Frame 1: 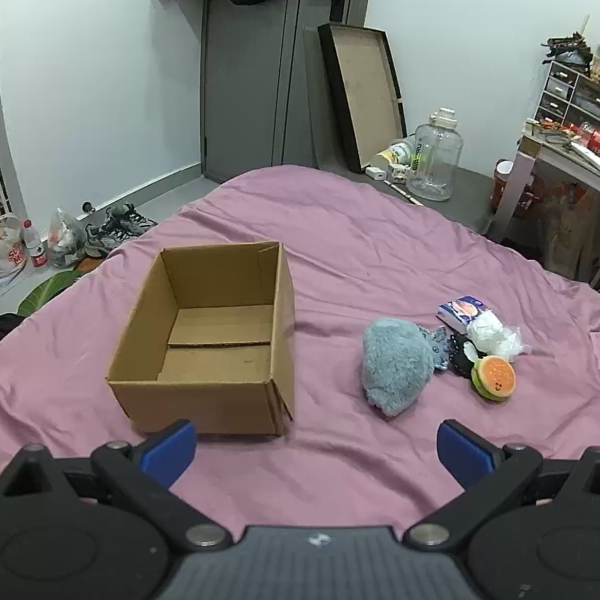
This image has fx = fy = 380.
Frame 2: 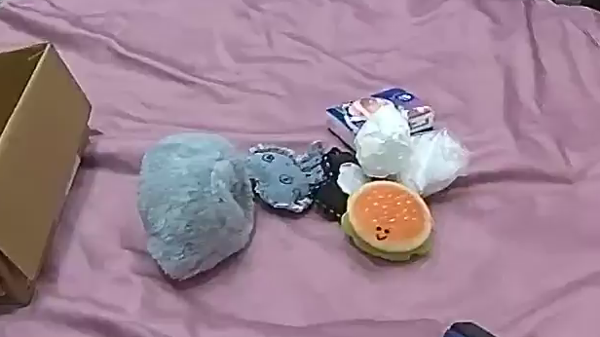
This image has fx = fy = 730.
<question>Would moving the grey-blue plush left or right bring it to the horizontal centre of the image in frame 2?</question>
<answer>right</answer>
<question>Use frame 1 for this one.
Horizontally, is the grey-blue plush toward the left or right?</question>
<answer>right</answer>
